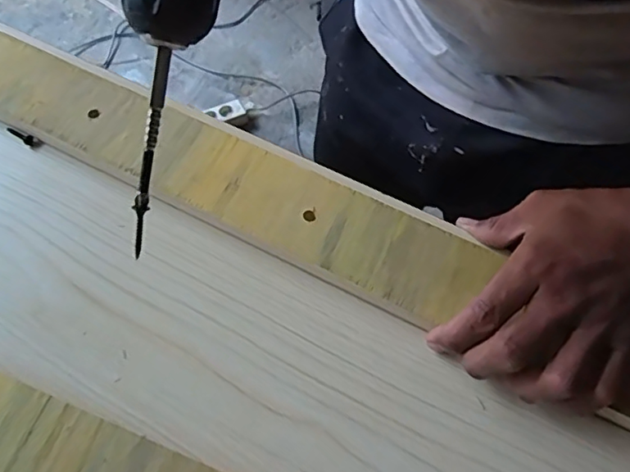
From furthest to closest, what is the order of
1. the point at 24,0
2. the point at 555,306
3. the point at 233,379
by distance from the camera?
1. the point at 24,0
2. the point at 233,379
3. the point at 555,306

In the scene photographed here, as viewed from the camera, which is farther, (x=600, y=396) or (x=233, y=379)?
(x=233, y=379)

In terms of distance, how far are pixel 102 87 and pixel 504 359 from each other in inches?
12.64

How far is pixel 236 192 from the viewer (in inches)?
14.13

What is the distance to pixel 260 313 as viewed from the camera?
0.35 metres

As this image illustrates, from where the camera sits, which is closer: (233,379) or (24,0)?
(233,379)

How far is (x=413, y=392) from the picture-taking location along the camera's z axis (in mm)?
326

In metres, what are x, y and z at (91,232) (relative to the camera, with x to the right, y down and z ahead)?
(-0.147, -0.004, 0.365)

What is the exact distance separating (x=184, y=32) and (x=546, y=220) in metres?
0.22

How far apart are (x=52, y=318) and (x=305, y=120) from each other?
1122 mm

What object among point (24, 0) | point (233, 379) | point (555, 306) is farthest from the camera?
point (24, 0)

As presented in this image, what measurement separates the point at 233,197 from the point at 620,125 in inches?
10.89

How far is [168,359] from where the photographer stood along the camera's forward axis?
13.01 inches

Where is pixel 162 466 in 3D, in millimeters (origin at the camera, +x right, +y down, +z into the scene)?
(-77, 114, 290)

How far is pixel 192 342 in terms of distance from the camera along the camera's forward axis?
336 millimetres

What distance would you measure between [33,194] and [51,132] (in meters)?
0.04

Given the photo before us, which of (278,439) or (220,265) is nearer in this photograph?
(278,439)

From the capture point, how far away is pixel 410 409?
32.2 cm

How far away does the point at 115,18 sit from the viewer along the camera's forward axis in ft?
4.89

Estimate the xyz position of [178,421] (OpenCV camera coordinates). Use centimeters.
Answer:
(-7.5, 10.0, 31.3)

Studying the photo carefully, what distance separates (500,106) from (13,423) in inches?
14.71

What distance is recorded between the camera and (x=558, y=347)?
29.6 cm

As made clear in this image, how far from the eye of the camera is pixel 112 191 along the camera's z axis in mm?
375
